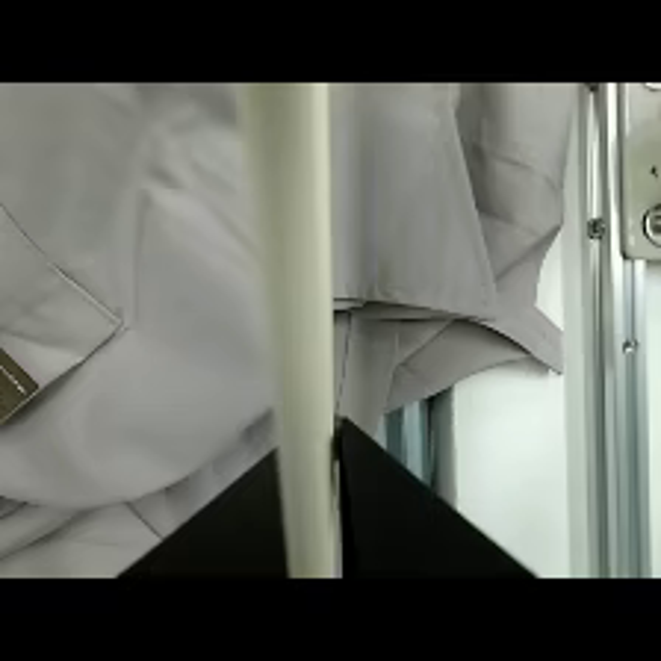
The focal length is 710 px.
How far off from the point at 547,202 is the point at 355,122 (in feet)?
0.293

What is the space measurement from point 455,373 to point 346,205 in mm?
82

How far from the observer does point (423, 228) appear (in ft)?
0.905

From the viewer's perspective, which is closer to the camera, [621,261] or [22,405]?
[22,405]

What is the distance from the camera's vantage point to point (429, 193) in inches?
10.90

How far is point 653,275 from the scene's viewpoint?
33.7cm

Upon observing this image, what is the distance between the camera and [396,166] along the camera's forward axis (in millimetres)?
276

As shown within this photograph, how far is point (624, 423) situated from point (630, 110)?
14.4 cm

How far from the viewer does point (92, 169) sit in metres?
0.236

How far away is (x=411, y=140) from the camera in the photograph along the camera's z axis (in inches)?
10.95

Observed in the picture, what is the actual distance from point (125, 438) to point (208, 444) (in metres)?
0.027

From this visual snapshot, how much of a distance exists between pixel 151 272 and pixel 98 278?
0.058ft

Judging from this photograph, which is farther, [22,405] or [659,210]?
[659,210]

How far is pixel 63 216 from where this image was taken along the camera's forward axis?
0.772ft

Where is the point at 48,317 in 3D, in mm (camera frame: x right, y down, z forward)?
(-85, -8, 232)

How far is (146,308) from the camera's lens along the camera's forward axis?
23.8cm

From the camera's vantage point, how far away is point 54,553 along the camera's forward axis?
0.806 ft

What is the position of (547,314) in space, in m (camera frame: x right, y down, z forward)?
(0.109, -0.013, 0.324)

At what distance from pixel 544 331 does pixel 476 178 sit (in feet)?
0.248

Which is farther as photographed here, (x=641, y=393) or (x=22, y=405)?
(x=641, y=393)

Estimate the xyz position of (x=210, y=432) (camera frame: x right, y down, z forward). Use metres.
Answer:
(-0.033, 0.030, 0.239)
